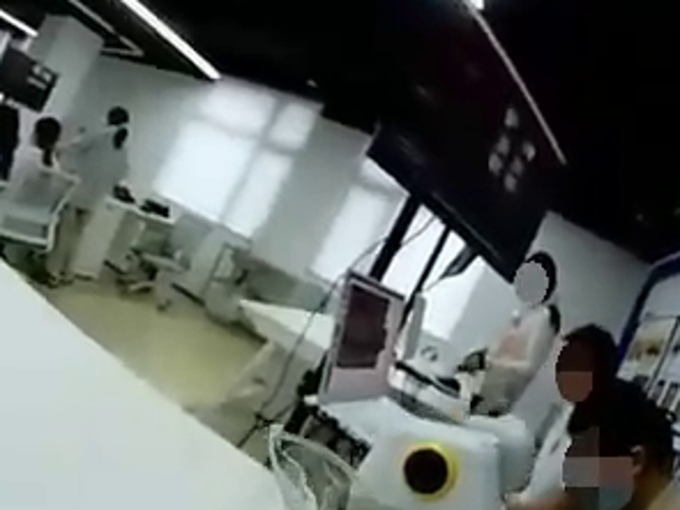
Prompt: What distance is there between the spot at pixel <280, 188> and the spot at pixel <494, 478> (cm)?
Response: ~502.6 cm.

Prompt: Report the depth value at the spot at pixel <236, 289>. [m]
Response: ~4.859 m.

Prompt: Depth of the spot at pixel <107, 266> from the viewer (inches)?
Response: ~175.2 in.

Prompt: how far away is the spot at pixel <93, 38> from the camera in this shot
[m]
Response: ~5.384 m.

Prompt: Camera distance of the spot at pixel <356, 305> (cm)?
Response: ~89.8 cm.

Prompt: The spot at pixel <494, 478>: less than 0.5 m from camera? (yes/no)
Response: Yes.

